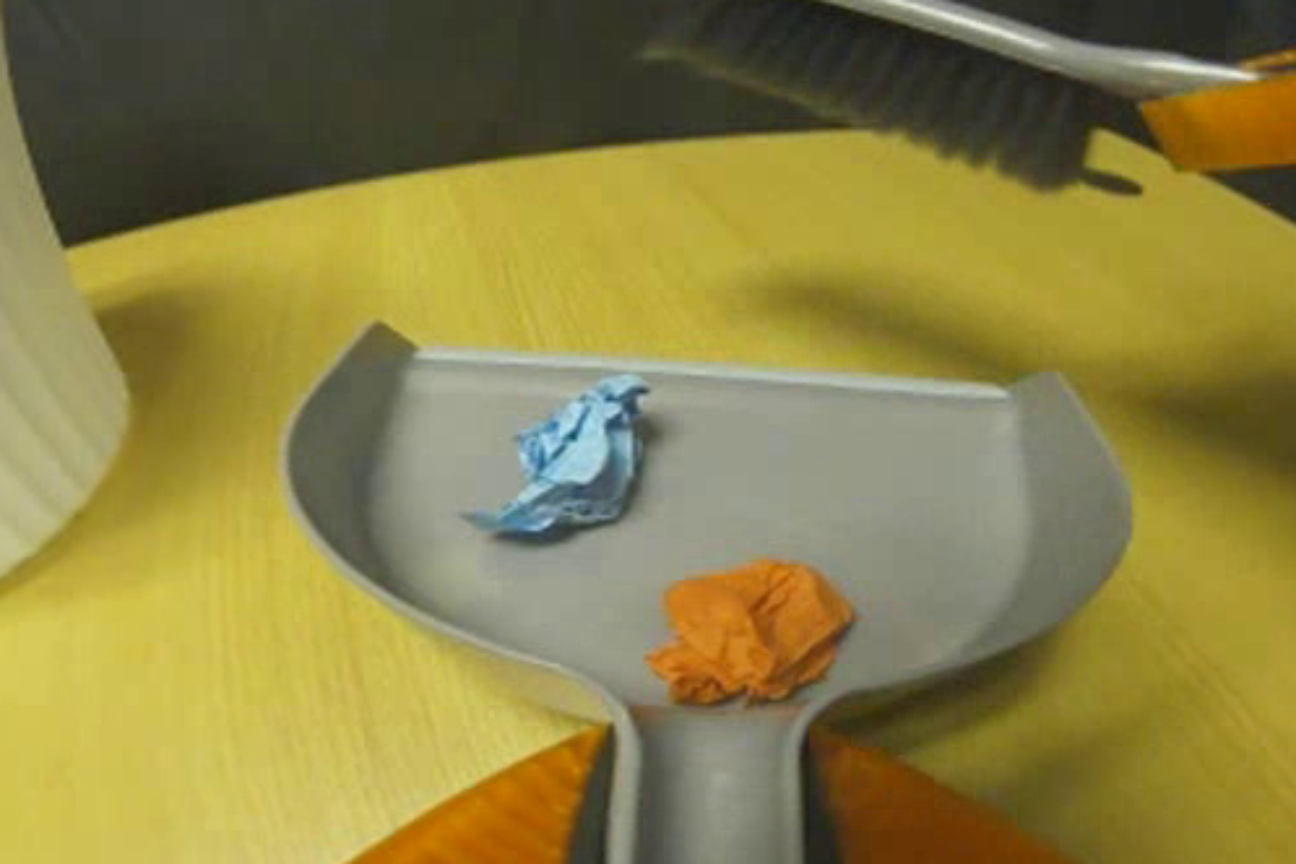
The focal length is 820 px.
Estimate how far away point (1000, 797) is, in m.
0.15
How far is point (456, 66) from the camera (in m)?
0.43
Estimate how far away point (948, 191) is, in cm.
45.8
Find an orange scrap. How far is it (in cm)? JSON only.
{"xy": [748, 631], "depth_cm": 16.9}
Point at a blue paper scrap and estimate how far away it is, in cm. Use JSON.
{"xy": [571, 456], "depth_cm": 20.7}
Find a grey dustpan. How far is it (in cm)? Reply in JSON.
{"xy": [883, 474], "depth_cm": 22.6}
